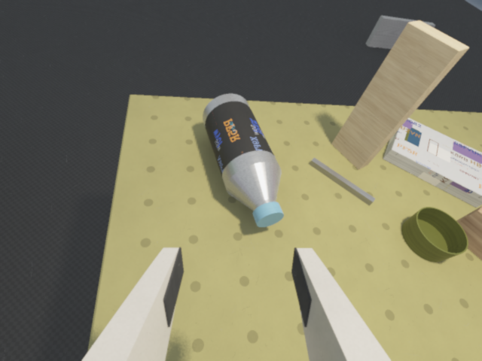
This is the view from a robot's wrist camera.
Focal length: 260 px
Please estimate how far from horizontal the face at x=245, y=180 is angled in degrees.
50°
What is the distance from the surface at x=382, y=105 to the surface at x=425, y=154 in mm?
143 millimeters
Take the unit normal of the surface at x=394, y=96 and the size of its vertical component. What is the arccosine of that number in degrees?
90°
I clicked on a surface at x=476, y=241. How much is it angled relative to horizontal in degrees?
90°
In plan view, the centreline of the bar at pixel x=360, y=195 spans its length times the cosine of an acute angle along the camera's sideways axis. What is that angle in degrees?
40°
